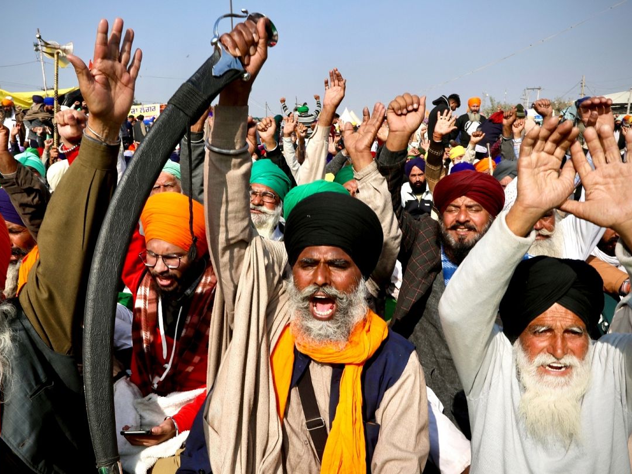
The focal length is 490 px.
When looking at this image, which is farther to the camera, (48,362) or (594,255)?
(594,255)

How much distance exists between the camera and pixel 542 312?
231cm

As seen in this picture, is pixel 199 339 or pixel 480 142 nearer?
pixel 199 339

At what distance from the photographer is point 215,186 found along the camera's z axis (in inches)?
83.0

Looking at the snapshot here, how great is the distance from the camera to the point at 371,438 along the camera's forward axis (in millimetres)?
2213

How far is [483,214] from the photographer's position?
362 centimetres

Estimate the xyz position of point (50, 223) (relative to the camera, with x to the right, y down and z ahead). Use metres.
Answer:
(-1.03, -0.05, 1.84)

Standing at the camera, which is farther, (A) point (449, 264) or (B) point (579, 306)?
(A) point (449, 264)

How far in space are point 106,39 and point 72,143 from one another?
2.82 metres

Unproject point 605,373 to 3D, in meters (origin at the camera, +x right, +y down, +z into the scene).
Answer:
(1.26, 0.59, 2.22)

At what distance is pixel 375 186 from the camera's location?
2.99 metres

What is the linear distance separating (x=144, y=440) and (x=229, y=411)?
2.52ft

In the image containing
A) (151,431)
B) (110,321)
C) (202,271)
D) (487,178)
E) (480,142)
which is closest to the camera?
(110,321)

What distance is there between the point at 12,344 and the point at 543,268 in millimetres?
2400

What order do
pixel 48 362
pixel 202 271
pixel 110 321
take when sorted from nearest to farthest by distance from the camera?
pixel 110 321 < pixel 48 362 < pixel 202 271

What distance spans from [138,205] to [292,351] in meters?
1.07

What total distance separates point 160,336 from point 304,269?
105cm

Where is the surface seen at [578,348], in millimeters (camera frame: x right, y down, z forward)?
(1183, 505, 2296)

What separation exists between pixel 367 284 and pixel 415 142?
38.2ft

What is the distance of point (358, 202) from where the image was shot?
8.73ft

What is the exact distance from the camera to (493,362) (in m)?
2.35

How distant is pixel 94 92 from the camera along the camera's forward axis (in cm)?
175

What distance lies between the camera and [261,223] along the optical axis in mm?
4671
